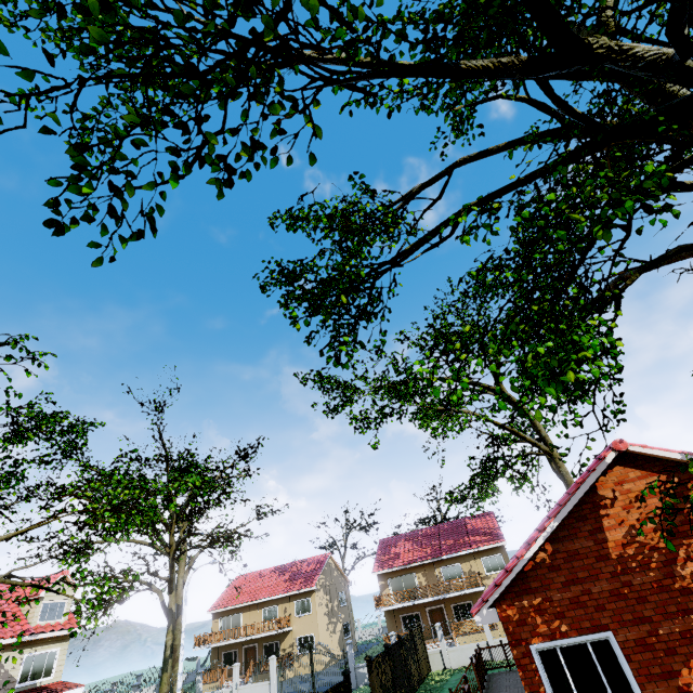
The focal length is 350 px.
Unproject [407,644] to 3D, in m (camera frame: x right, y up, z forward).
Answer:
(3.62, -17.65, 20.50)

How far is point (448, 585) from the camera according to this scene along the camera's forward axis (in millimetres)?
30750

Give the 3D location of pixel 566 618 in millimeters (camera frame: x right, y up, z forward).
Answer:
(5773, -7135, 9078)

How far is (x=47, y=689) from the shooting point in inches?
758

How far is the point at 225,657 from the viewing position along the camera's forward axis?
36906 millimetres

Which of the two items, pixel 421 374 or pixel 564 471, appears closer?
pixel 421 374

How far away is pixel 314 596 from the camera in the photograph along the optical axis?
36781 mm

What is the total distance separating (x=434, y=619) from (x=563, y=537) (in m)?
30.0

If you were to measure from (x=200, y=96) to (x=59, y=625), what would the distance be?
103 ft

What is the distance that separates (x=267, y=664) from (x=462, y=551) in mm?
22959

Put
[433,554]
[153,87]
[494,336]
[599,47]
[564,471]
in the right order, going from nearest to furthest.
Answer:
1. [599,47]
2. [494,336]
3. [153,87]
4. [564,471]
5. [433,554]

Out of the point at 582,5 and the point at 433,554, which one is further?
the point at 433,554

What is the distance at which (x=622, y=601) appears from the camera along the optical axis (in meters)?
8.88

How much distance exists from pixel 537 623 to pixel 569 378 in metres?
7.66

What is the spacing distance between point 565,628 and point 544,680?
1.32 meters

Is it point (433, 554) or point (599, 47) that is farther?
point (433, 554)

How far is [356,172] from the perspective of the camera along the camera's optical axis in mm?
4828

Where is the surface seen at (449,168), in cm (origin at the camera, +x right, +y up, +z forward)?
(411, 708, 1377)

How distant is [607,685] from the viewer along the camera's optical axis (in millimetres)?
8266

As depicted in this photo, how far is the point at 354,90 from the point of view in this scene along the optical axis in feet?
9.60

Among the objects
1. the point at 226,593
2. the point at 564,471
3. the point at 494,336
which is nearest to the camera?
the point at 494,336

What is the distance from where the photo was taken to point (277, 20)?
7.50ft

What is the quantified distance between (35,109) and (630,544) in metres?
22.5
